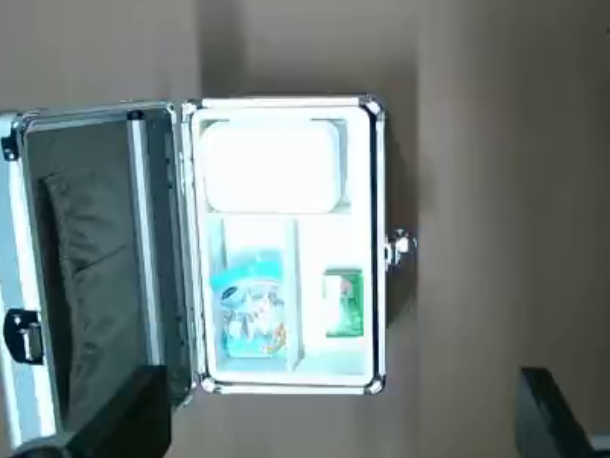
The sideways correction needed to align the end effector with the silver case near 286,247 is eight centimetres left.
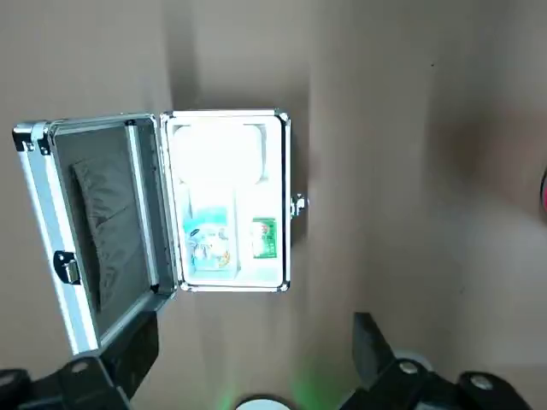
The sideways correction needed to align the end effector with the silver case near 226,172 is six centimetres left.
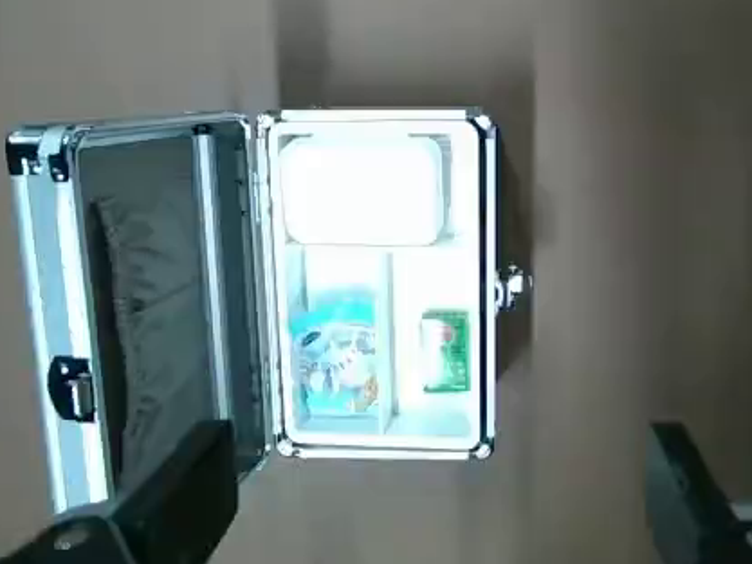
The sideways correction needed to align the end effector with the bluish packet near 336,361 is eleven centimetres left.
